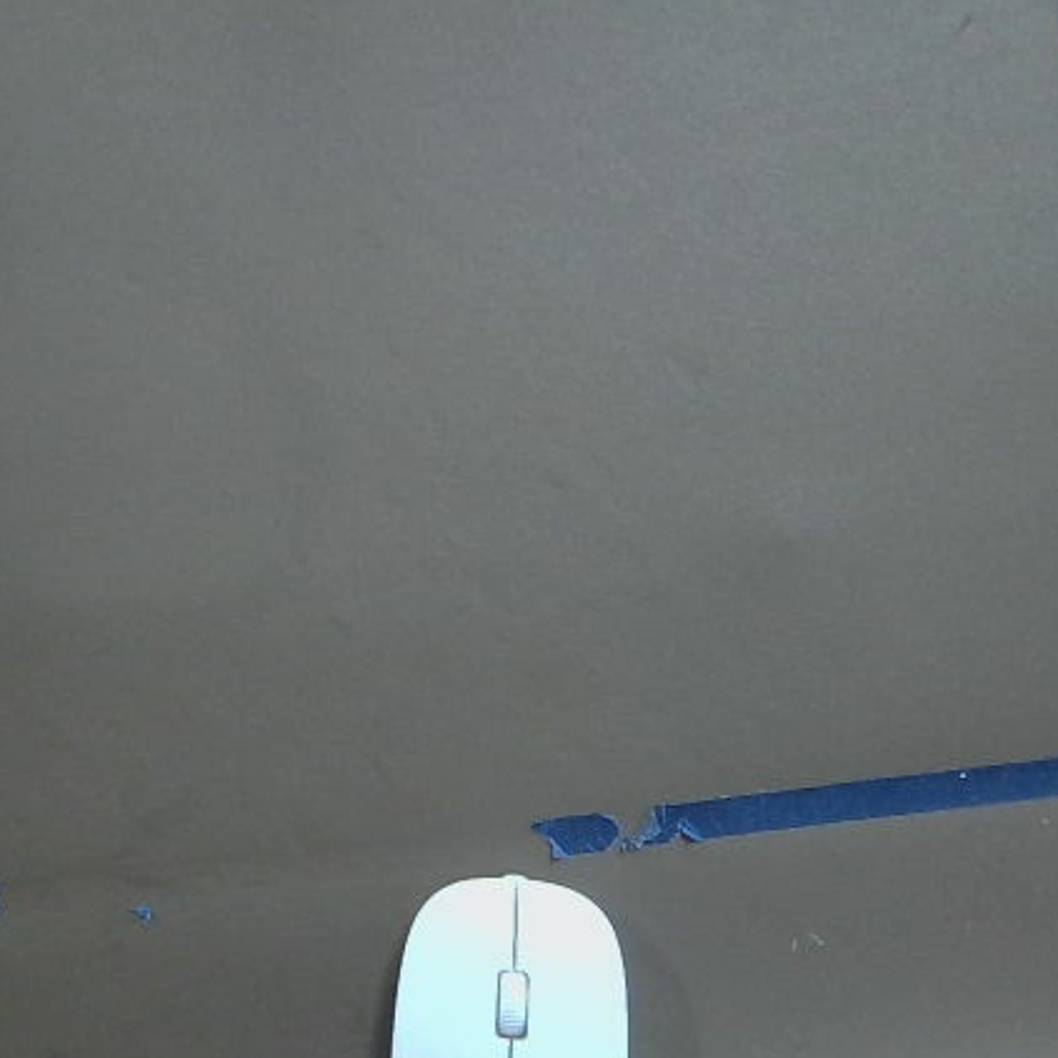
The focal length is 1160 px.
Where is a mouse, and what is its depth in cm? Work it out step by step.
Location: (508, 1034)
Opposite edges: (396, 1004), (626, 1004)
Span in pixels = 626 - 396 = 230 px
Real span ≈ 5.6 cm
Distance = focal length · real span / span in pixels = 1160 · 5.6 / 230 = 28.2 cm
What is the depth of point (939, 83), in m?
0.295
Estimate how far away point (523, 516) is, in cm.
30.1
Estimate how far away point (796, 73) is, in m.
0.297
